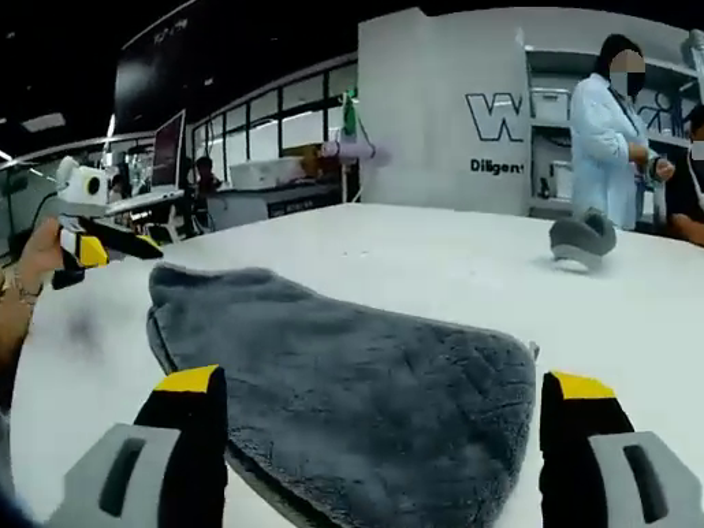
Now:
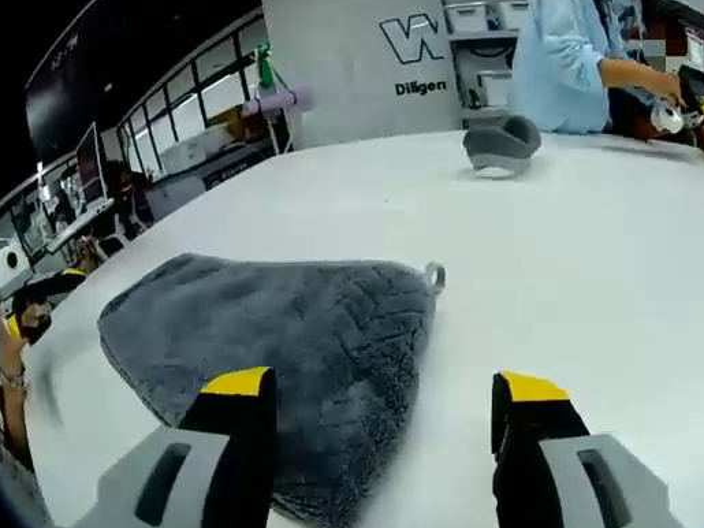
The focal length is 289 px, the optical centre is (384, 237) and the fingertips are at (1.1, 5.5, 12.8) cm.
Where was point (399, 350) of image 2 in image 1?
[519, 418]
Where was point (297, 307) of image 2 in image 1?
[407, 359]
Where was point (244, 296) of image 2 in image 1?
[341, 333]
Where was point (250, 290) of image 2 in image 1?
[349, 330]
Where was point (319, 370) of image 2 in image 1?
[432, 426]
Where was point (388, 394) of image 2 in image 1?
[506, 457]
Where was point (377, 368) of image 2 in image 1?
[496, 433]
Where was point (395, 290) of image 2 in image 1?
[513, 361]
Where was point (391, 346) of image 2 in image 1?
[512, 414]
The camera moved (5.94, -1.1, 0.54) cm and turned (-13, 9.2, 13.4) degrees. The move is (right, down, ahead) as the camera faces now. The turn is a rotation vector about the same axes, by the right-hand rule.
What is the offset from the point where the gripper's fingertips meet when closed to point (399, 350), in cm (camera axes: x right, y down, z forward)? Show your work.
In image 1: (519, 418)
Lens distortion: too large to triangulate
Depth ≈ 14.3 cm
Right of the camera ≈ 0.8 cm
Down from the camera ≈ 5.9 cm
From the fingertips = (right, down, depth) − fingertips = (0.8, 5.9, 14.3) − (1.1, 5.5, 12.8) = (-0.3, 0.4, 1.5) cm
Between the fingers? no
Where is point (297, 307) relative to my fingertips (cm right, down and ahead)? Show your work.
In image 1: (407, 359)
Lens distortion: too large to triangulate
Depth ≈ 19.2 cm
Right of the camera ≈ -6.1 cm
Down from the camera ≈ 4.9 cm
From the fingertips = (right, down, depth) − fingertips = (-6.1, 4.9, 19.2) − (1.1, 5.5, 12.8) = (-7.2, -0.6, 6.4) cm
Between the fingers? no
